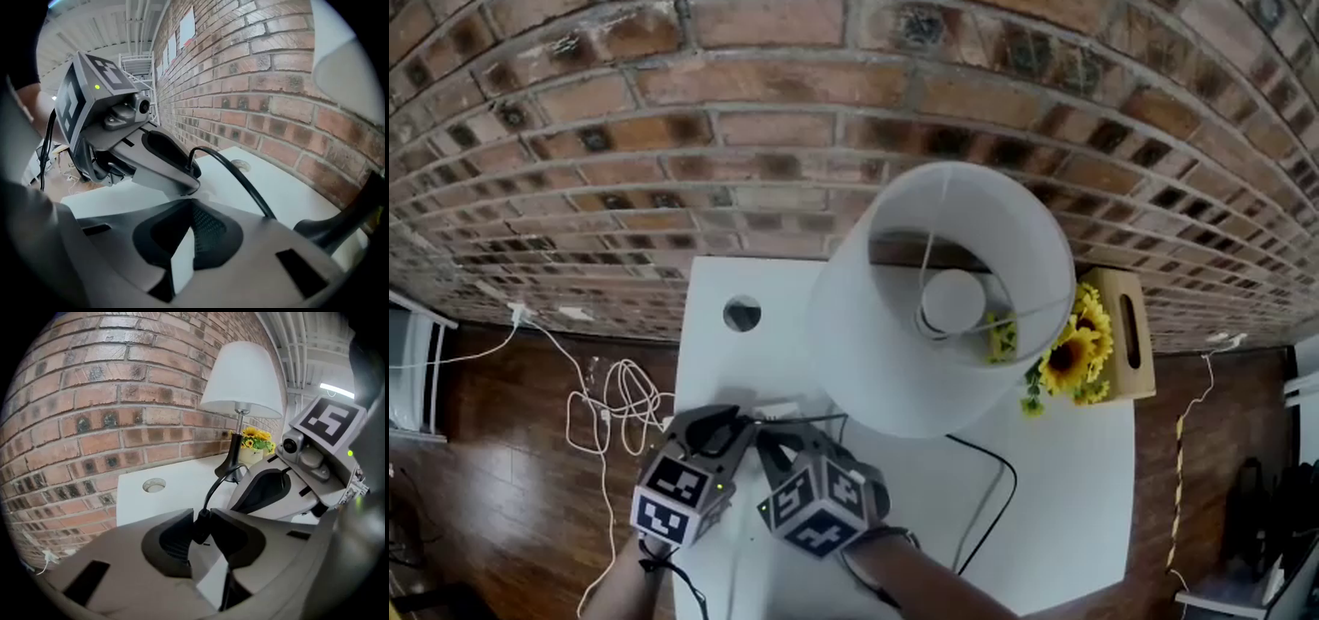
<question>Guess how far the spot at pixel (237,460) is from the lens. Report lengths in millimeters. A rough figure will do.</question>
<answer>267 millimetres.</answer>
<question>So how far away from us is the spot at pixel (127,464) in this picture (millimeters)? A rough figure will do.</question>
<answer>227 millimetres.</answer>
<question>Identify the one closer to the camera: the spot at pixel (213,471) or the spot at pixel (123,461).</question>
<answer>The spot at pixel (123,461).</answer>
